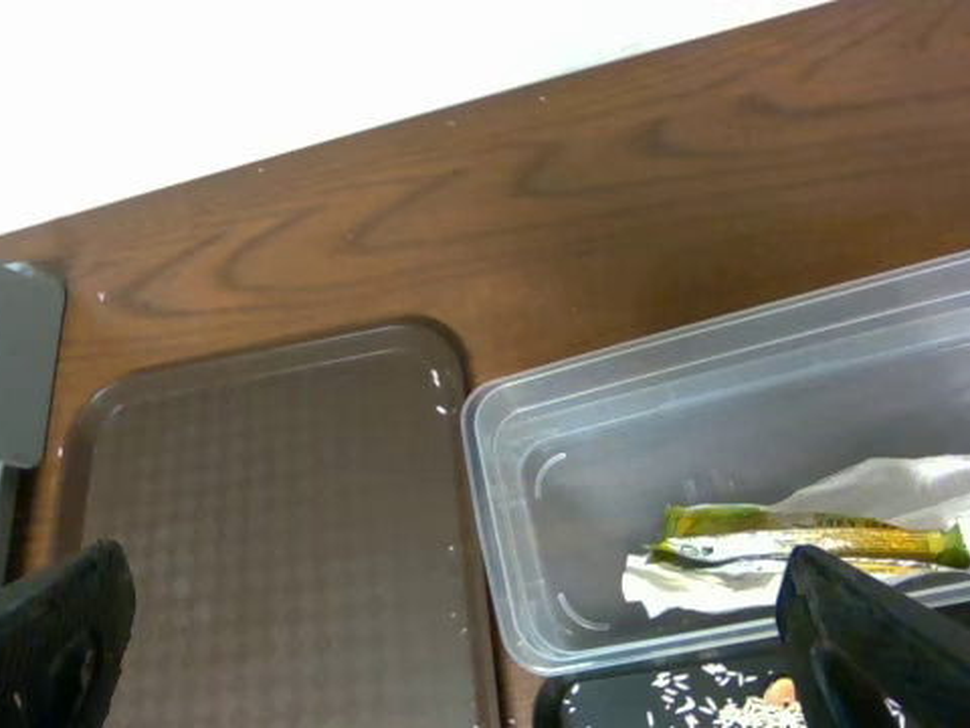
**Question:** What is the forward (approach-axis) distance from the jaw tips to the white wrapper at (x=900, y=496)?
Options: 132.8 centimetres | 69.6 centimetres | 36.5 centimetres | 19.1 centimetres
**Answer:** 19.1 centimetres

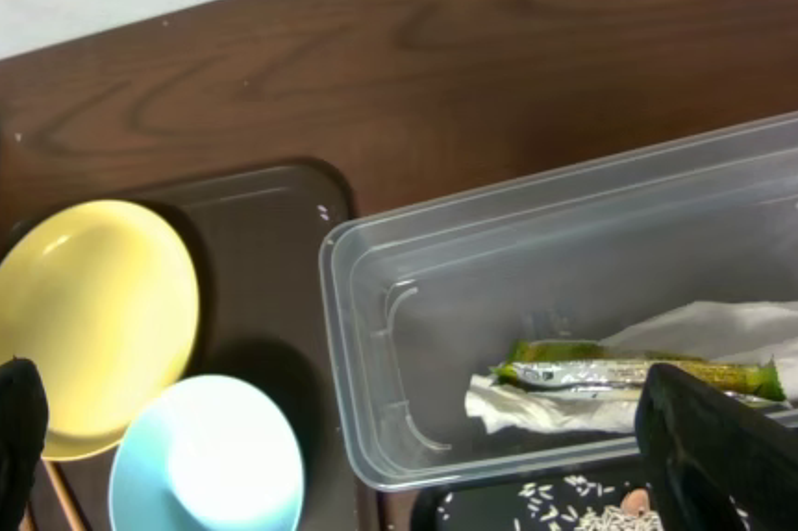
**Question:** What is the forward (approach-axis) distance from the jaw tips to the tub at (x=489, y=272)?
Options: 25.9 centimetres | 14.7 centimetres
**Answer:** 25.9 centimetres

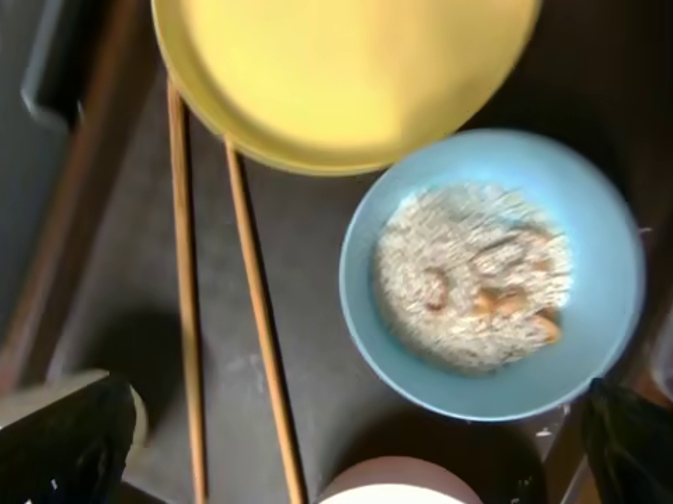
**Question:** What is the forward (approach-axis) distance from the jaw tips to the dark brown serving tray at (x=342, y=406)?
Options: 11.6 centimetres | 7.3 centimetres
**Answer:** 11.6 centimetres

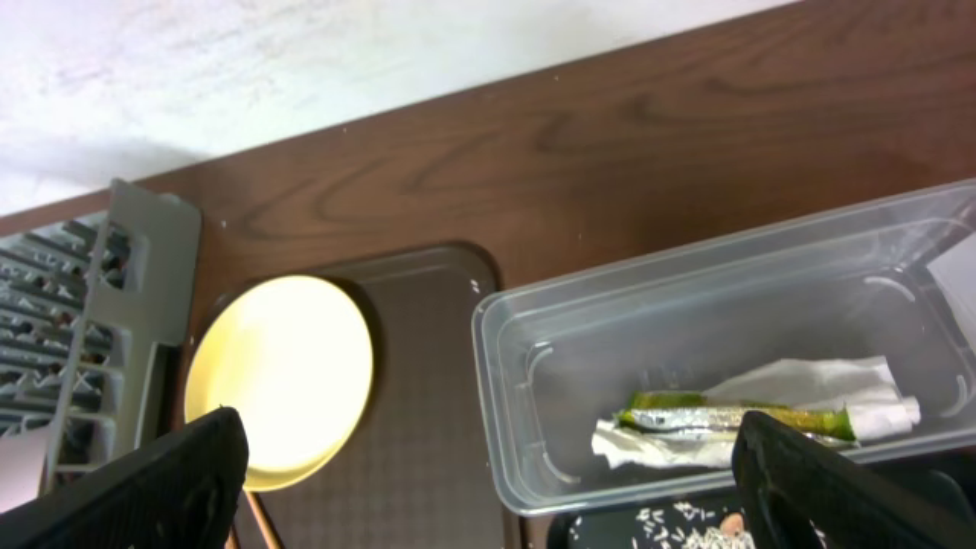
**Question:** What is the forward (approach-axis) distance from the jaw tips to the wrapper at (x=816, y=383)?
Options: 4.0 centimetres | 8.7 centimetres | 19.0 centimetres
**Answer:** 19.0 centimetres

